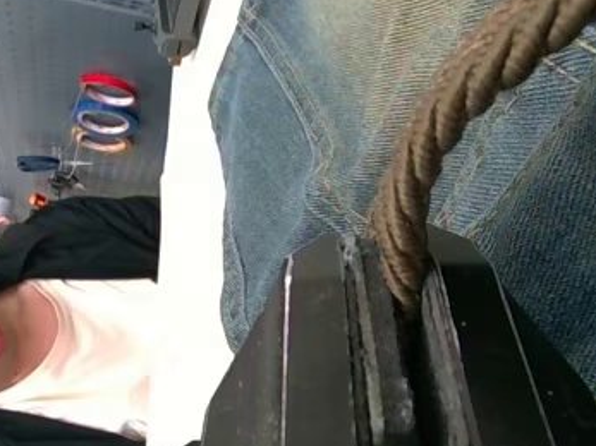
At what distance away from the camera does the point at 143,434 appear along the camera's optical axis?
3.070 ft

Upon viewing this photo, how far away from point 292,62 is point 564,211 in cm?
16.6

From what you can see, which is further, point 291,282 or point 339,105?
point 339,105

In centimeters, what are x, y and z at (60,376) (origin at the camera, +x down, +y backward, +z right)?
(20.3, -90.9, -31.2)

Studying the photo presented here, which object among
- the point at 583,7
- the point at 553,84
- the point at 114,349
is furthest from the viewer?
the point at 114,349

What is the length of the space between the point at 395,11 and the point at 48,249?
899 millimetres

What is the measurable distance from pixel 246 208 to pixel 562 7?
210 millimetres

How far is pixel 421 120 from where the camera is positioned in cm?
7.5

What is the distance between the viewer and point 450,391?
2.41 inches

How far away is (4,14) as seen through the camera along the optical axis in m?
0.923

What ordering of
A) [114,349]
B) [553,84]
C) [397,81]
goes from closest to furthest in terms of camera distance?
[553,84] < [397,81] < [114,349]

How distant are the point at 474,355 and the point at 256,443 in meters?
0.022

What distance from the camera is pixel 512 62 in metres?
0.072

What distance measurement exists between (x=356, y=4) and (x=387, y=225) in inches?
5.83

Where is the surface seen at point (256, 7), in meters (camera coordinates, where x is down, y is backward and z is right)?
(-0.095, -0.299, -0.018)

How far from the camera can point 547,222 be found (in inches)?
4.12

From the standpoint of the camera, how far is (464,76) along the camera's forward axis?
0.239 feet

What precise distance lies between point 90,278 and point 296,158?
2.691 ft

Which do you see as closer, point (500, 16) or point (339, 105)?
point (500, 16)

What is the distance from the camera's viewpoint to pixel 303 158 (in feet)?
0.723

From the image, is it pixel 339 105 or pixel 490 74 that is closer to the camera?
pixel 490 74

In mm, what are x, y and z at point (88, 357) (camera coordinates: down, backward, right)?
(181, -923, -280)

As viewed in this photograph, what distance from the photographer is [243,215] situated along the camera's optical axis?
0.898ft
